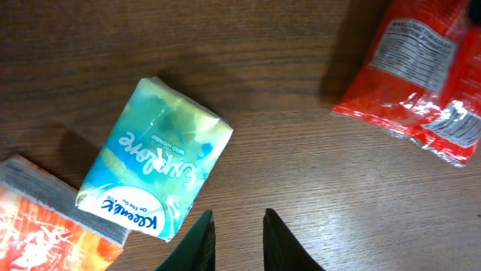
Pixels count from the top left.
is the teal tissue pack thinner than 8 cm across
yes
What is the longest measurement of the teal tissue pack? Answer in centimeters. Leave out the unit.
7.4
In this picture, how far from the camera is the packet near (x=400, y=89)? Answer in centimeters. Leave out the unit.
14.2
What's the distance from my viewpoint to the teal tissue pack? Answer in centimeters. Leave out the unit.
12.2
